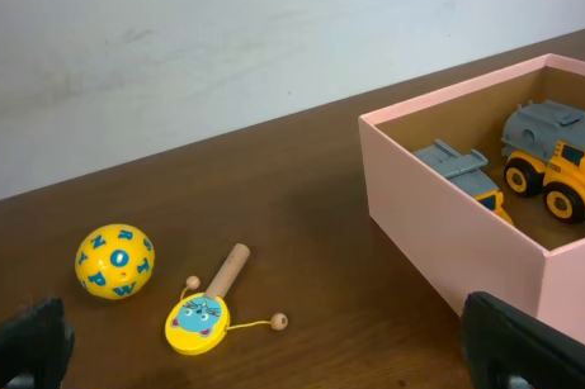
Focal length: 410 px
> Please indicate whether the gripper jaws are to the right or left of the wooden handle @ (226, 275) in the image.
right
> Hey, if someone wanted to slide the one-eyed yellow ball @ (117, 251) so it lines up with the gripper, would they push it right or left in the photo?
right
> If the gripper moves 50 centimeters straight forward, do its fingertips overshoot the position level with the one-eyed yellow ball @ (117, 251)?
yep
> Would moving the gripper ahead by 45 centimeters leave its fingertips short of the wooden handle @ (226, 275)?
nope
